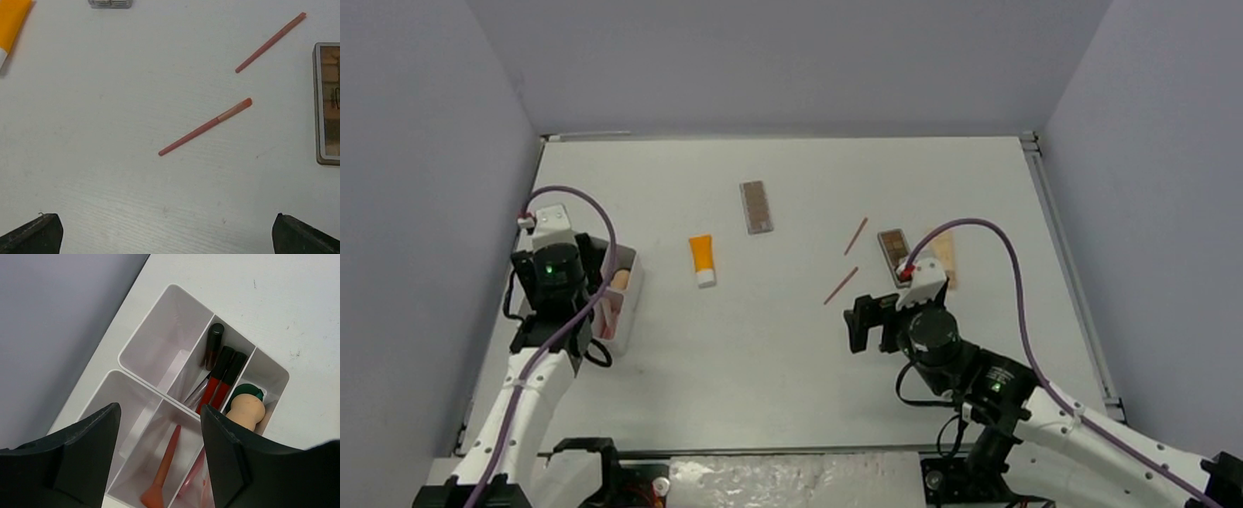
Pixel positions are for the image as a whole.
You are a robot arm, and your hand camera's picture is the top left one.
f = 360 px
1. Give the lateral move that would center the gripper on the orange tube @ x=2, y=33. Measure in centimetres.
Left: 19.0 centimetres
2. How far does the hand need to go straight ahead to be even with the orange tube @ x=2, y=33? Measure in centimetres.
30.4 centimetres
